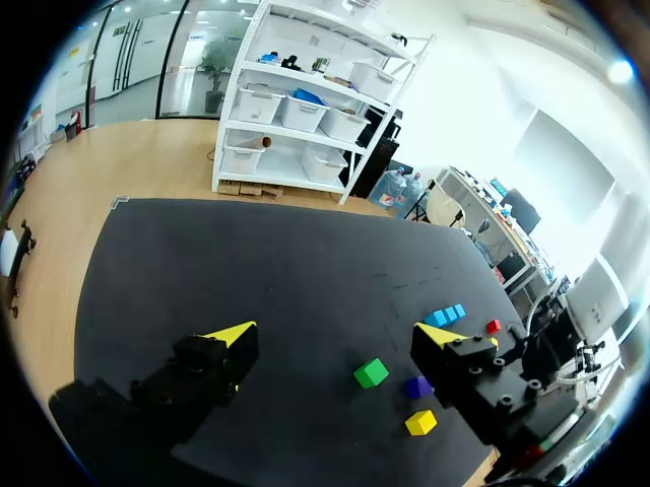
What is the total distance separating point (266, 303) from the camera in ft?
0.93

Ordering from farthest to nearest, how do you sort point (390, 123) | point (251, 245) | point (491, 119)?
point (491, 119)
point (390, 123)
point (251, 245)

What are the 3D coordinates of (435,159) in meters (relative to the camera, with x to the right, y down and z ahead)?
(1.395, -1.225, 2.553)

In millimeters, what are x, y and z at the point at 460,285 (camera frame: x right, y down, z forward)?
(360, 108, 530)

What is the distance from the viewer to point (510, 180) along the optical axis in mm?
2503

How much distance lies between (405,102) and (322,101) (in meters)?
1.21

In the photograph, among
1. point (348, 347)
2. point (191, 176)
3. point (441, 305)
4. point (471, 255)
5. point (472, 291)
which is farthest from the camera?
point (191, 176)

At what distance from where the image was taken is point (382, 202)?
211.0 cm

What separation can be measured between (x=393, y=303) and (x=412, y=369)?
0.431 ft

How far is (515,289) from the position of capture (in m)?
1.61

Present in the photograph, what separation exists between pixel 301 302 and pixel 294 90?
1.72 metres

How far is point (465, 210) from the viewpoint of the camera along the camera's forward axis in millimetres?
2685

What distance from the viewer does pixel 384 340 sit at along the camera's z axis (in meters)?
0.32

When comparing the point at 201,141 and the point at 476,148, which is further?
the point at 476,148

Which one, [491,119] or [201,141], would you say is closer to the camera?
[201,141]

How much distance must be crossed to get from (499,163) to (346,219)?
3.78 metres

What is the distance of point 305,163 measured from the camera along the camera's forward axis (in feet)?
5.57

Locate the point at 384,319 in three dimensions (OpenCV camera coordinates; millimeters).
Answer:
(87, 124, 351)

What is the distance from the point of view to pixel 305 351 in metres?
0.26

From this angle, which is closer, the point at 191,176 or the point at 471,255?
the point at 471,255

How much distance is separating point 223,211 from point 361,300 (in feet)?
0.97

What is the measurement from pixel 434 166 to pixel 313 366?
3.07 m

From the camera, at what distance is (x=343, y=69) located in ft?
3.83
